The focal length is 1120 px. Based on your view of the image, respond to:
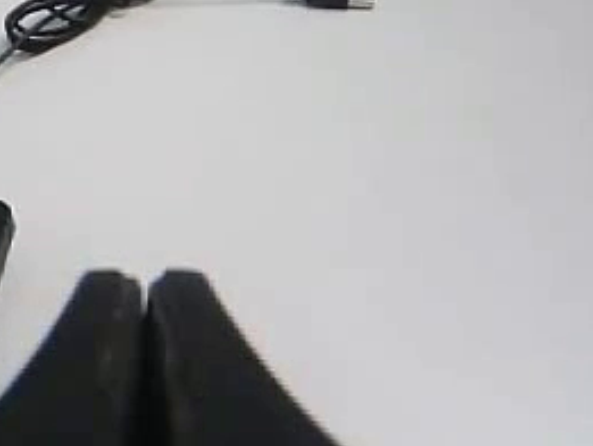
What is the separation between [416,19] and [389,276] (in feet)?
0.56

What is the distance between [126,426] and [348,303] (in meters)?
0.27

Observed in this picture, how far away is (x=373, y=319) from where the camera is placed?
0.36 m

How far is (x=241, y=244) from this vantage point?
1.243 feet

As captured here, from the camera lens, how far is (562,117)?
0.45 meters

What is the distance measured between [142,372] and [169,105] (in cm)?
34.8

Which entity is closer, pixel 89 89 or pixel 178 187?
pixel 178 187

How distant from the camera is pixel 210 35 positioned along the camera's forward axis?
48.6 centimetres

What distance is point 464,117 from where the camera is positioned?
1.460 feet

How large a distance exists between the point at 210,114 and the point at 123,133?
3.6cm

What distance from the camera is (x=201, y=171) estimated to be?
41.0 cm

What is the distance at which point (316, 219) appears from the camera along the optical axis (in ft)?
1.28

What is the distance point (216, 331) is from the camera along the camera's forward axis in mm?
102

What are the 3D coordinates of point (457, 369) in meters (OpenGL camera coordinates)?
(0.045, -0.041, -0.343)

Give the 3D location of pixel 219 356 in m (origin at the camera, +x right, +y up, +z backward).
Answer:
(-0.007, -0.011, -0.096)

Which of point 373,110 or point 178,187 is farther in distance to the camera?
point 373,110

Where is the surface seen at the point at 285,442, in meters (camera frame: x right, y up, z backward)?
(-0.001, -0.015, -0.083)

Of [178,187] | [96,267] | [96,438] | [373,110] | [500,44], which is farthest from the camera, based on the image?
[500,44]

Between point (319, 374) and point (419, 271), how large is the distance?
0.06 m

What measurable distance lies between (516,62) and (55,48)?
7.61 inches

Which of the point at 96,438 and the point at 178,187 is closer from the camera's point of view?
the point at 96,438

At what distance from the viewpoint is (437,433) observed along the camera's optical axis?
324 mm

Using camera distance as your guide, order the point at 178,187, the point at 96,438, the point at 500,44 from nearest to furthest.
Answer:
the point at 96,438 → the point at 178,187 → the point at 500,44
